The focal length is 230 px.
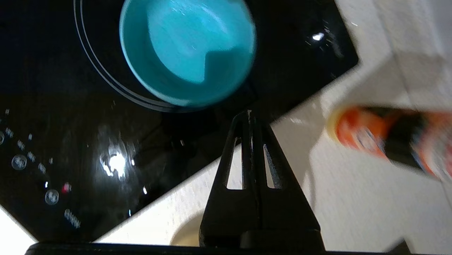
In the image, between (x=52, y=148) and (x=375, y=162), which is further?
(x=375, y=162)

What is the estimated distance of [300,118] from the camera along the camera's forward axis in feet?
0.941

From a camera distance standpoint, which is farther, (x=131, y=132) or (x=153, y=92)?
(x=131, y=132)

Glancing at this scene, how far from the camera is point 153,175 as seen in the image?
0.859 feet

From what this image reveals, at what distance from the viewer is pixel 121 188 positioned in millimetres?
256

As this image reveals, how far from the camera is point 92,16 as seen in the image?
0.720 feet

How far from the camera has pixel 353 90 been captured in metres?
0.294

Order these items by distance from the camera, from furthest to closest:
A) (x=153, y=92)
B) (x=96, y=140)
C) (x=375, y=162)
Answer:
(x=375, y=162), (x=96, y=140), (x=153, y=92)

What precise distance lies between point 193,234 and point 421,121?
26.8 centimetres

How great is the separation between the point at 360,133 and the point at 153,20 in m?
0.249

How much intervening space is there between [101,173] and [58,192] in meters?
0.047

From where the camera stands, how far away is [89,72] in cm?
22.8

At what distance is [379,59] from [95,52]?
33.4cm

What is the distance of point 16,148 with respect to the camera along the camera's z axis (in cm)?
22.6

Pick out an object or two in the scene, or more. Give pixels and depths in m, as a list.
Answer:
- blue bowl (187, 49): 0.239 m

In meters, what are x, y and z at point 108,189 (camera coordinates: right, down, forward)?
(-0.131, 0.065, 0.253)

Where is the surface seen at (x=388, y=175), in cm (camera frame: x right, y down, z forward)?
(23.7, 6.5, 33.4)

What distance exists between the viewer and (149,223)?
0.273m
